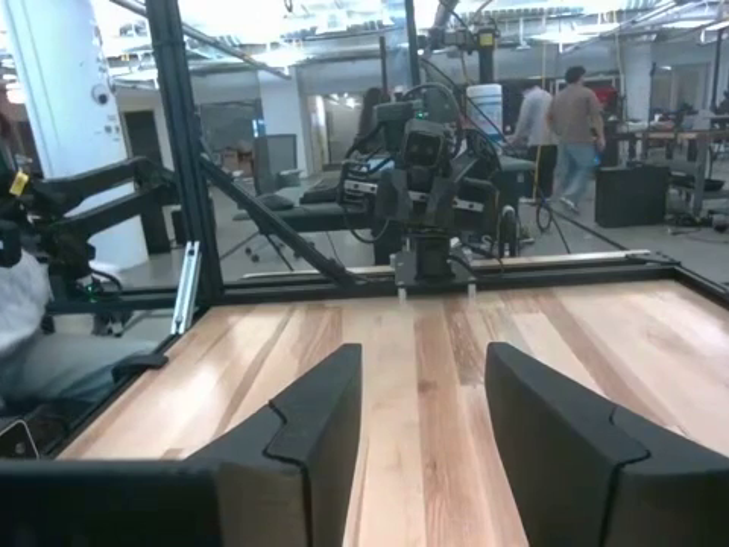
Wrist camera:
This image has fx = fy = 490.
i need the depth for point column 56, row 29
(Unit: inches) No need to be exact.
It's roughly 146 in from the lens.

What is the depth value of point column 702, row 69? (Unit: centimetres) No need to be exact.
438 cm from the camera.

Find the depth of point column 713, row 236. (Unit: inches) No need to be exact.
It's about 160 in away.

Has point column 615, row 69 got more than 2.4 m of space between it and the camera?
yes

